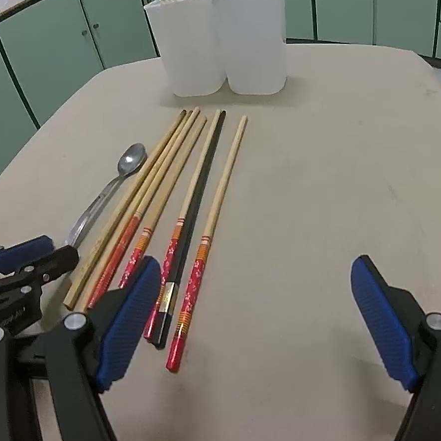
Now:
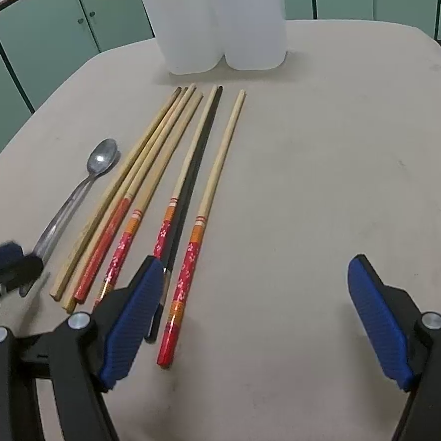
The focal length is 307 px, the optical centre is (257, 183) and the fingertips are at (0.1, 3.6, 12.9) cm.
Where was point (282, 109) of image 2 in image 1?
[282, 134]
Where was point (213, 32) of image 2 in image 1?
[217, 57]
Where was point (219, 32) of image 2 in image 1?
[223, 56]
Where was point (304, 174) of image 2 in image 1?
[301, 196]
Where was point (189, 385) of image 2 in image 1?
[194, 390]
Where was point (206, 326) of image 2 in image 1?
[211, 335]
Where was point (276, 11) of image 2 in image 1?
[278, 38]
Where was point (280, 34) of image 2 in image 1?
[281, 60]
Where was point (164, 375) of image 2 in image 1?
[171, 380]
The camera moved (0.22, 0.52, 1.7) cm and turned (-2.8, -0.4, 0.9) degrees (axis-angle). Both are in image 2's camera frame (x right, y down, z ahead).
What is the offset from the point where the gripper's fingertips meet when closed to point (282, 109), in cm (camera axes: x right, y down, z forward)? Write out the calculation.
In image 1: (282, 134)
Lens distortion: small
With the camera's turn undone = (282, 134) rotated by (2.8, 0.4, -0.9) degrees = (283, 118)
Disparity in y = 118 − 109 = 9 px, too small to triangulate
Depth by eye ≈ 25.3 cm
Right of the camera ≈ 2.2 cm
Down from the camera ≈ -6.3 cm
From the fingertips = (right, down, depth) − fingertips = (2.2, -6.3, 25.3) − (0.1, 3.6, 12.9) = (2.1, -9.9, 12.4) cm
Between the fingers? no
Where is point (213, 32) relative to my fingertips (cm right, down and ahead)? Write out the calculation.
In image 1: (217, 57)
Lens distortion: too large to triangulate
Depth by eye ≈ 30.0 cm
Right of the camera ≈ -4.7 cm
Down from the camera ≈ -16.3 cm
From the fingertips = (right, down, depth) − fingertips = (-4.7, -16.3, 30.0) − (0.1, 3.6, 12.9) = (-4.8, -19.9, 17.1) cm
Between the fingers? no
